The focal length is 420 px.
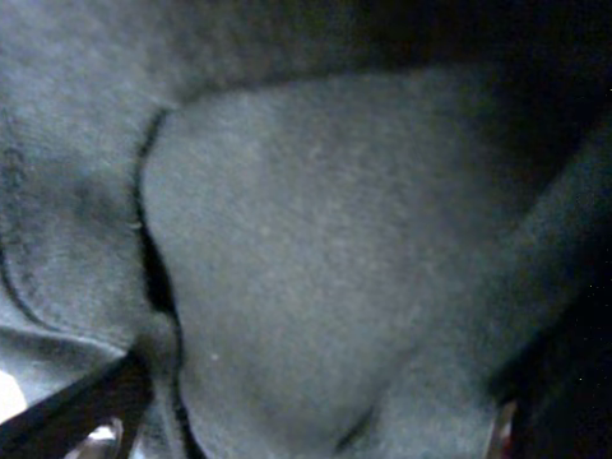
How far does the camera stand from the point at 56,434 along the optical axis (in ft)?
0.220

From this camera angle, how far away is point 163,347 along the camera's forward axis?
9.9 cm

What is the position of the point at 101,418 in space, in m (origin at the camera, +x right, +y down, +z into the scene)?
(-0.038, 0.036, 0.079)

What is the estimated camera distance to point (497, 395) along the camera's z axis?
8.1 cm

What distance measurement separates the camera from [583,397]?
0.069 metres

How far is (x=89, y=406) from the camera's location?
0.248ft

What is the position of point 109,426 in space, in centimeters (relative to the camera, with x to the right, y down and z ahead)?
(-3.9, 3.9, 8.3)

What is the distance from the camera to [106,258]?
0.321 ft

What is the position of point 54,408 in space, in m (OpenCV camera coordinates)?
(-0.041, 0.029, 0.069)

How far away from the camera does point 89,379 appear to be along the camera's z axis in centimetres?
8.0

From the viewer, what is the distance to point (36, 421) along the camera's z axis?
0.214ft

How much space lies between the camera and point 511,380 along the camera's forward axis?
0.080 meters
